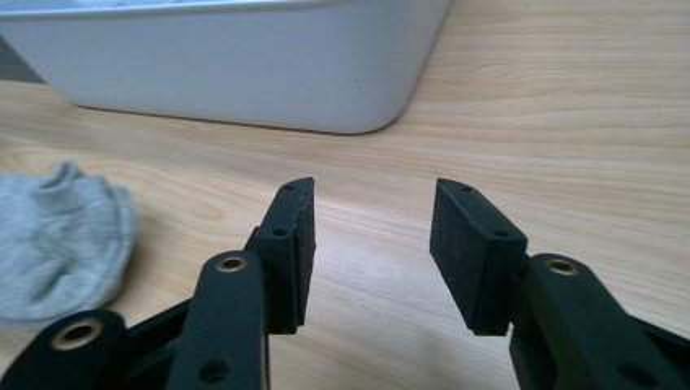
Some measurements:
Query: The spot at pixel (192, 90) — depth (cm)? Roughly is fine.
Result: Its depth is about 22 centimetres.
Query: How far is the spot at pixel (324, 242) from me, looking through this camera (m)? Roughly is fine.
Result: It's 0.16 metres away.
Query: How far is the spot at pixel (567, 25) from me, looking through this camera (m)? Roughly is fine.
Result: The camera is 0.25 metres from the spot at pixel (567, 25).
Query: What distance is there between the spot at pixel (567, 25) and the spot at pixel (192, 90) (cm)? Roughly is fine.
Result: It's about 26 centimetres.
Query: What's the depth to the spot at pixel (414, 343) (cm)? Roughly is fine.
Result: Around 12 centimetres.
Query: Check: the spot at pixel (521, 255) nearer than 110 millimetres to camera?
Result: yes
